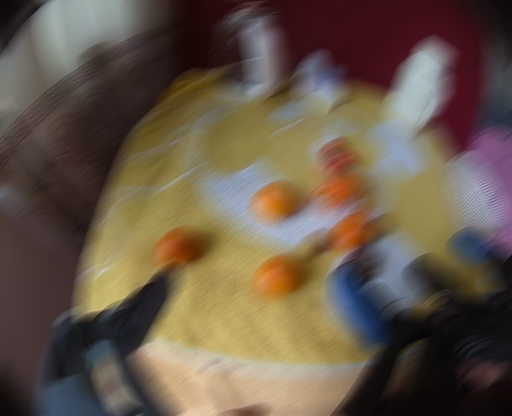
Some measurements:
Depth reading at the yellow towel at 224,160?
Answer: About 28.2 centimeters from the camera.
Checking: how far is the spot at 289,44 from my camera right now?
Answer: The spot at 289,44 sits about 61.3 centimeters away.
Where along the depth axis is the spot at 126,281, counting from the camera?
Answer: It's roughly 18.5 centimeters from the lens.
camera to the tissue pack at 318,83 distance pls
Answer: It's about 32.3 centimeters away.
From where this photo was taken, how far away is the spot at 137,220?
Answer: Its depth is about 23.5 centimeters.
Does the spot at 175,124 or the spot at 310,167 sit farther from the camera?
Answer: The spot at 175,124 is farther.
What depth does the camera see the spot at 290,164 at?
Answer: I'd say 27.9 centimeters.
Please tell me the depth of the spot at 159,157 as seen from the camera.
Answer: Looks like 28.6 centimeters.
